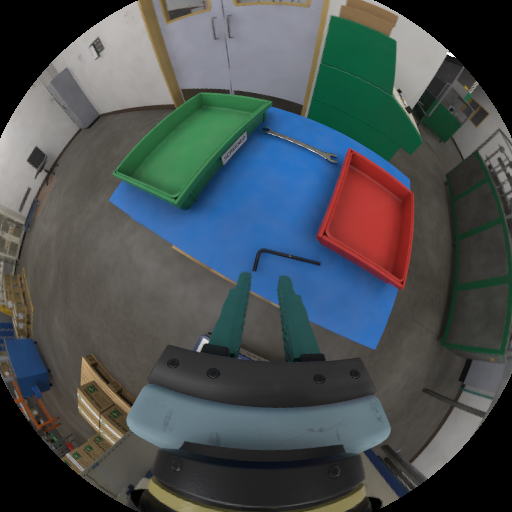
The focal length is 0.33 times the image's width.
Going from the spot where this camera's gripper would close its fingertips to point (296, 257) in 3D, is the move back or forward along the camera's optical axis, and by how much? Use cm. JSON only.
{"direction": "forward", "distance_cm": 7.2}

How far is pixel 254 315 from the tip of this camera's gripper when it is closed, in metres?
0.860

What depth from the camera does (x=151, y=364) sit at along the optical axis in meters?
0.878

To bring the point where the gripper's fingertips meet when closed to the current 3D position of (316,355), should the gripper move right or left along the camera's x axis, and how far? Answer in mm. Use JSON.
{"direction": "right", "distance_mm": 20}

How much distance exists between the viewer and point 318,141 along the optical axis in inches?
11.62

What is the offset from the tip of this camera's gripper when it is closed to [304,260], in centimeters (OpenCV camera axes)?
(6.1, -1.9, 7.1)

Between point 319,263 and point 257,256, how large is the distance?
0.091m

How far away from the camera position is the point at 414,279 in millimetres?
983

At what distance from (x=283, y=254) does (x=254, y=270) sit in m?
0.047

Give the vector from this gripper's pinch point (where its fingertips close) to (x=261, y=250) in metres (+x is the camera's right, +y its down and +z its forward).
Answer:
(-0.001, -0.033, 0.074)

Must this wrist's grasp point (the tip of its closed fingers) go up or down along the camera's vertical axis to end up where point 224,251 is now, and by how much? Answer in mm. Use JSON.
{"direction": "up", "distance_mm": 32}

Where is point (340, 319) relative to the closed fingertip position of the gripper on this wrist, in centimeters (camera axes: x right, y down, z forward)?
(11.9, 7.1, 5.7)

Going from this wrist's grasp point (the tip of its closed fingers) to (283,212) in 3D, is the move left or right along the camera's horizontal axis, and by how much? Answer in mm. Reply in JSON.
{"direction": "right", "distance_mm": 35}

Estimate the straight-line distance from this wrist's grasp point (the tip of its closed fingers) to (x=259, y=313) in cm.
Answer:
85.7

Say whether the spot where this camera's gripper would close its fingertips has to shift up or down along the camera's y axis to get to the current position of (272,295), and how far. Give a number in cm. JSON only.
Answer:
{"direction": "down", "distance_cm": 3.0}

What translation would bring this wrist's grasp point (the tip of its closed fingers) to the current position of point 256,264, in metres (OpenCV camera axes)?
(-0.008, -0.013, 0.070)

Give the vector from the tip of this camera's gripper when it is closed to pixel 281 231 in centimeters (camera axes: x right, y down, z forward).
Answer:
(3.0, -6.2, 8.5)

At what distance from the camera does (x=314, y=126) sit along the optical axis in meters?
0.308

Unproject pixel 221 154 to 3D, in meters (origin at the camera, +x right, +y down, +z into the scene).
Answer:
(-0.057, -0.166, 0.240)
